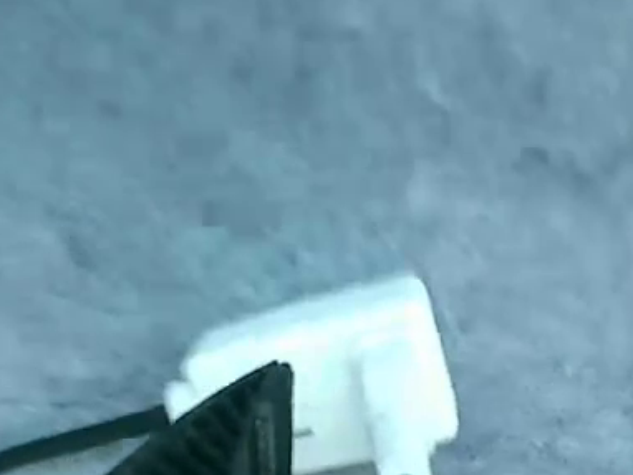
- What's the camera depth reading for the corded block at pixel [320, 371]?
- 5.4 inches
- What's the distance to the spot at [375, 184] from the camera position?
- 5.3 inches
- ok so the spot at [136, 254] and the spot at [4, 444], which one is further away from the camera in this shot
- The spot at [4, 444]
- how far the corded block at pixel [320, 371] from the spot at [449, 369]
- 1.1 inches
- Depth estimate for the spot at [449, 369], please.
- 5.9 inches
- the depth at the spot at [105, 164]?
- 5.5 inches
